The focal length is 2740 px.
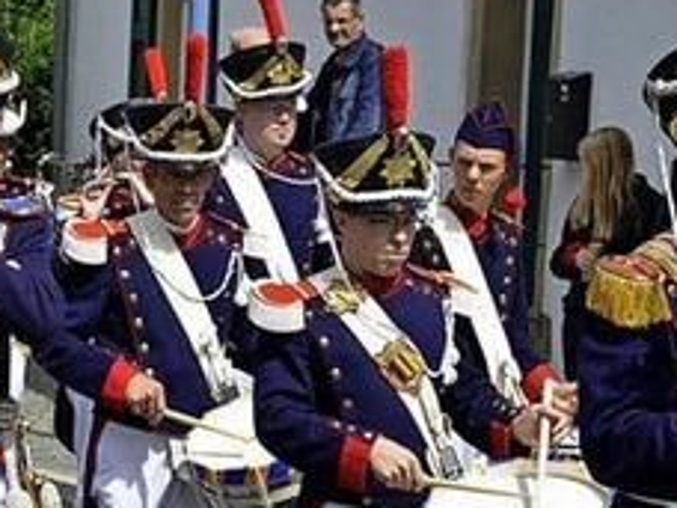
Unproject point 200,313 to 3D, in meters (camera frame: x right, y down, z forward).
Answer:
(-0.36, 0.16, 7.24)

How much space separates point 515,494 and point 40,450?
7065mm

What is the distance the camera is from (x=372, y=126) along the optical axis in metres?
10.1

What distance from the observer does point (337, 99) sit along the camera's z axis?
10.3 m

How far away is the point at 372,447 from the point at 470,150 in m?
2.42

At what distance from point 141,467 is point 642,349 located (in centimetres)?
280

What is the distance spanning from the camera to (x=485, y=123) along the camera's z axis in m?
8.27

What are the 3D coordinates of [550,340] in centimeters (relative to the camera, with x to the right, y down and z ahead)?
(90, 37, 1180)

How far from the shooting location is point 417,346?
20.0ft

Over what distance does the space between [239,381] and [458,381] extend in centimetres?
111

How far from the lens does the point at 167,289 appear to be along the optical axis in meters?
7.22

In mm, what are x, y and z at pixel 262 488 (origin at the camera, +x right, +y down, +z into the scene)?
(-190, 590, 6891)

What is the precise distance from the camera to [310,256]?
26.7 feet

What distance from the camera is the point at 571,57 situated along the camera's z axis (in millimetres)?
12285

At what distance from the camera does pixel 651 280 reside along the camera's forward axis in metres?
4.54

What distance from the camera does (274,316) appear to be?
5964 millimetres

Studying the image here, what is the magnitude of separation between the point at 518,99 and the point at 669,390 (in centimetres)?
867

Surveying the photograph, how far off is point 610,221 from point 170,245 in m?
1.98
